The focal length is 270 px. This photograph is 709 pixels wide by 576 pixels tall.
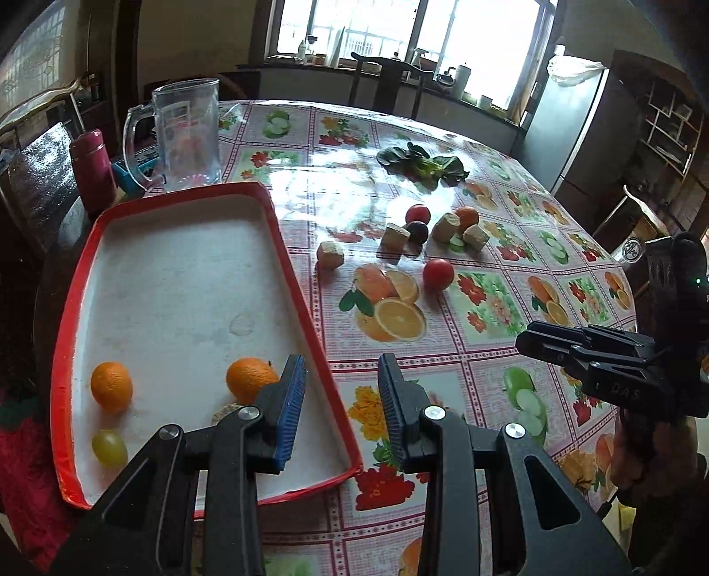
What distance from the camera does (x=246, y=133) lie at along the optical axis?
39.1cm

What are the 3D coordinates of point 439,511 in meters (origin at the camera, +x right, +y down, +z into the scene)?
(0.022, 0.048, 0.042)

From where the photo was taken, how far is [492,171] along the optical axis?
508 millimetres

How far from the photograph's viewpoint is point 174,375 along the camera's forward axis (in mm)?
163

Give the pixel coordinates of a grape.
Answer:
(108, 447)

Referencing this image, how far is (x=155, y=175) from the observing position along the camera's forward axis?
253mm

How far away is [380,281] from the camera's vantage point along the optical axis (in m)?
0.260

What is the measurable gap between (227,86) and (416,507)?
1.847 meters

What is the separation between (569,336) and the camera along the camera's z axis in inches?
6.28

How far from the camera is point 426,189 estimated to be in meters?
0.406

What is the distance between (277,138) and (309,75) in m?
1.250

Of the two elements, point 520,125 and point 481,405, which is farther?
point 520,125

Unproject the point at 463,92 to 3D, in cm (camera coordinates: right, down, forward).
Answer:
(79.3, -128.6, 128.9)

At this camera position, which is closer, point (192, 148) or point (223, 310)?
point (223, 310)

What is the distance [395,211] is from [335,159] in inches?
5.74

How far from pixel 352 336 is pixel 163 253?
0.661ft

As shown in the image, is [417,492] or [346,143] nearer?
[417,492]

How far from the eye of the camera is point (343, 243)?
0.939ft
